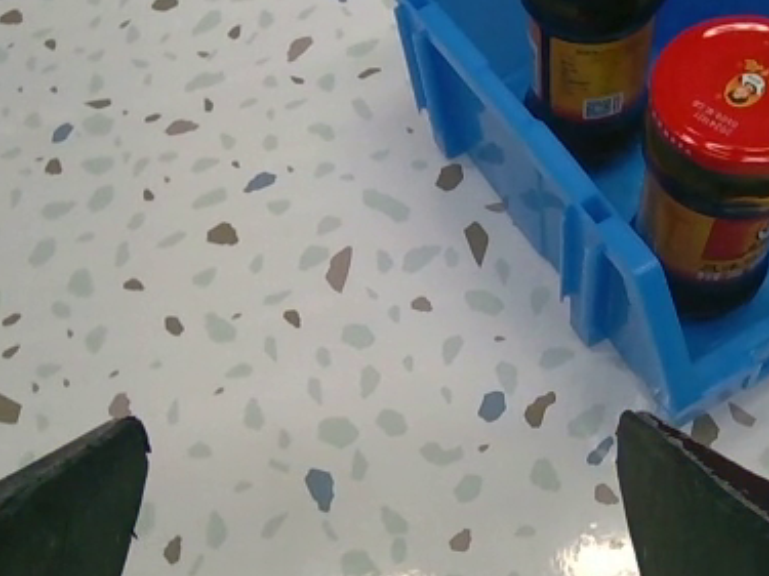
Query: So how far away from us is the red-capped jar at pixel x=749, y=105 in this picture?
Result: 26.9 cm
Query: Please say if the red-capped jar at pixel x=749, y=105 is on the left or right of the tool.
Result: right
